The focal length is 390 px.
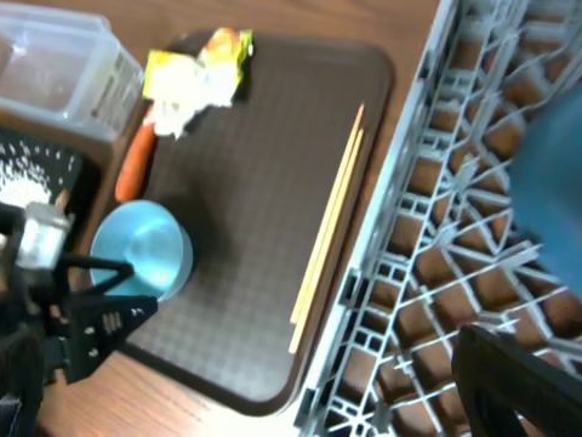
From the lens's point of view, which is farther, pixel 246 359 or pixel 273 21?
pixel 273 21

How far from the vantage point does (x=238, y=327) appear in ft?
1.369

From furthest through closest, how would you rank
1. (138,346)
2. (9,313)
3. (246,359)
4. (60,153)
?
(60,153)
(138,346)
(246,359)
(9,313)

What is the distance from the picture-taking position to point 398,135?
0.318 meters

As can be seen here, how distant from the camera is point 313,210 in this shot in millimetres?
423

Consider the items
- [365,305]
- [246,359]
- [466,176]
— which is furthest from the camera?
[246,359]

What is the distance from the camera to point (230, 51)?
0.456 metres

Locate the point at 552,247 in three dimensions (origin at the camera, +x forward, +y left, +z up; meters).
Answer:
(0.287, -0.178, -0.020)

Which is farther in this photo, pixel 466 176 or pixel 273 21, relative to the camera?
pixel 273 21

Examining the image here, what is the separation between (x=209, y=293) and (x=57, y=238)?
0.193 m

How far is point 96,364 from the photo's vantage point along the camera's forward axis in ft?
0.945

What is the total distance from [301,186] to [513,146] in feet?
0.665

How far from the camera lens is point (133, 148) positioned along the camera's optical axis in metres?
0.471

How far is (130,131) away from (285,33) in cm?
23.8

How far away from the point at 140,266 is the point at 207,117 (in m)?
0.199

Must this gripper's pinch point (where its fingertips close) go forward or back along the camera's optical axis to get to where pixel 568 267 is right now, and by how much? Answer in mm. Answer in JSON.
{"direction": "forward", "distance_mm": 189}

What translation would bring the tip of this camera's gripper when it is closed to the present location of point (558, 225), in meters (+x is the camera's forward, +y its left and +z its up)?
(0.185, -0.187, 0.030)

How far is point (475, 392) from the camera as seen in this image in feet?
0.296

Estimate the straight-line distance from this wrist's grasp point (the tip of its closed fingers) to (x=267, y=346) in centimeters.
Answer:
32.6

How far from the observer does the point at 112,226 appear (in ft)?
1.382

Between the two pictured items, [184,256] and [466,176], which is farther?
[184,256]

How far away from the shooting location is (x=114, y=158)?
509 mm

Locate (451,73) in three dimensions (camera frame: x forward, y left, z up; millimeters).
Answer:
(405, -158, 144)

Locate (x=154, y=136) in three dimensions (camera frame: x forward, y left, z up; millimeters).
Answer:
(482, 173, 103)

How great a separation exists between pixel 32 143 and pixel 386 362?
1.857ft

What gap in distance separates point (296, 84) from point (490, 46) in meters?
0.197

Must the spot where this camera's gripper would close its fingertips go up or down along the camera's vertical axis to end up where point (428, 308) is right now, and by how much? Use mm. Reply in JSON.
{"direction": "down", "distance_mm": 46}
